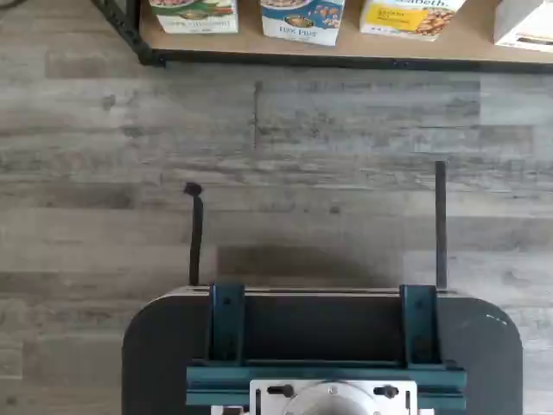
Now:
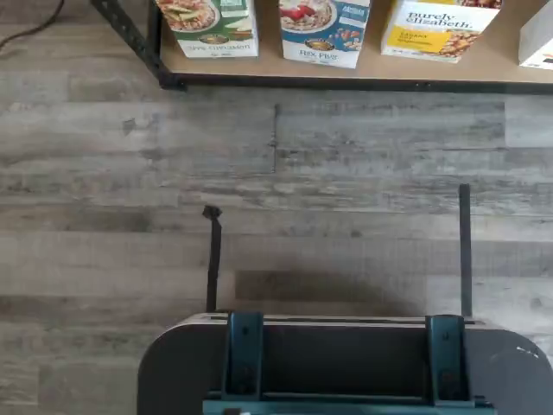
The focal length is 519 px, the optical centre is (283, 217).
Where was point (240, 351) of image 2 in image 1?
[222, 320]
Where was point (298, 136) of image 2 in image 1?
[279, 113]
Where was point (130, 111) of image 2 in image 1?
[109, 87]
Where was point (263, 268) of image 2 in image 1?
[244, 244]
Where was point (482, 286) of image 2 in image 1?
[456, 260]
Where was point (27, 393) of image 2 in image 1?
[11, 368]
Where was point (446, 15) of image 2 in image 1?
out of view
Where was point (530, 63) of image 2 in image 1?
[504, 42]
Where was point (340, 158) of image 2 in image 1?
[319, 136]
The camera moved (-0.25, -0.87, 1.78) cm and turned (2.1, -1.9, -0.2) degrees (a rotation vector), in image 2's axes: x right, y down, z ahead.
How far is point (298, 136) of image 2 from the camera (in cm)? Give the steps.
In image 1: (279, 113)
Lens distortion: small
Without the rotation = (279, 113) rotated by (-2.1, 1.9, 0.2) degrees = (297, 133)
Shift in y = 133 − 136 = -3 px, too small to triangulate
Estimated depth ≈ 97.5 cm
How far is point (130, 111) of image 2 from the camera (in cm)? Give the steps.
In image 1: (109, 87)
Lens distortion: small
Without the rotation = (109, 87) rotated by (-2.1, 1.9, 0.2) degrees = (130, 108)
Shift in y = 108 − 111 = -3 px, too small to triangulate
Estimated depth ≈ 99.7 cm
